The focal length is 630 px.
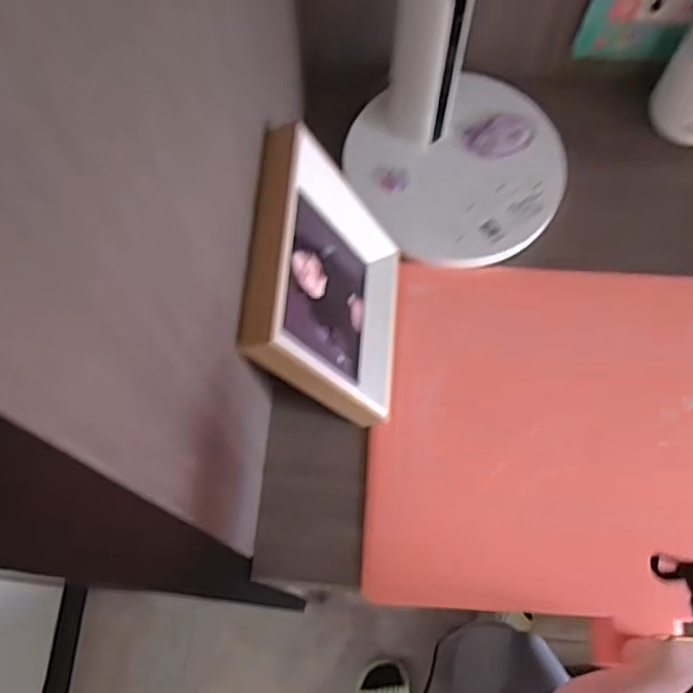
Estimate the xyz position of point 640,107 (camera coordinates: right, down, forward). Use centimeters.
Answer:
(31.5, -24.8, 71.0)

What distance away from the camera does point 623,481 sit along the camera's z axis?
527mm

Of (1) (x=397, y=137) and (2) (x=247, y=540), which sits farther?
(1) (x=397, y=137)

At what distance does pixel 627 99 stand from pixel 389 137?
275 mm

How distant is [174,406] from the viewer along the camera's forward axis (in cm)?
29.8

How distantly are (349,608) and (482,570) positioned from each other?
71.6cm

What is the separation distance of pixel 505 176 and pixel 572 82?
0.193 m

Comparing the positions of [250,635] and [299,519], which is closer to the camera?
[299,519]

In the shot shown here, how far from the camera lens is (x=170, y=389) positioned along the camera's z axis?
292 mm

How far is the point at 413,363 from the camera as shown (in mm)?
571

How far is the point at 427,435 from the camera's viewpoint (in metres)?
0.552

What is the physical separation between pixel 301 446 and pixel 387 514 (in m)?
0.097

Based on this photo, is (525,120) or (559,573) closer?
(559,573)

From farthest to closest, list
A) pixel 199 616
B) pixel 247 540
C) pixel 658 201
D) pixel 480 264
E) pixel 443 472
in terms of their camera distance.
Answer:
pixel 199 616 → pixel 658 201 → pixel 480 264 → pixel 443 472 → pixel 247 540

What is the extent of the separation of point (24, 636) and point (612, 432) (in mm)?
840

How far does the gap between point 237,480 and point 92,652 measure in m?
0.897

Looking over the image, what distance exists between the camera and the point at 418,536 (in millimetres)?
522

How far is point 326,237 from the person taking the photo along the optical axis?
21.04 inches

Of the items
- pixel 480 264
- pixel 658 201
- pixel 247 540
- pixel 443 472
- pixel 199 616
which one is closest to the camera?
pixel 247 540

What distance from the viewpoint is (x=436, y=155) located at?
649 mm

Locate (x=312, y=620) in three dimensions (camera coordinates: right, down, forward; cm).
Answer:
(-6.4, 52.8, 113.3)

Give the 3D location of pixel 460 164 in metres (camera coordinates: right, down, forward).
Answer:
(0.112, -0.173, 0.646)

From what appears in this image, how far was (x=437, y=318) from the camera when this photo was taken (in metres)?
0.587
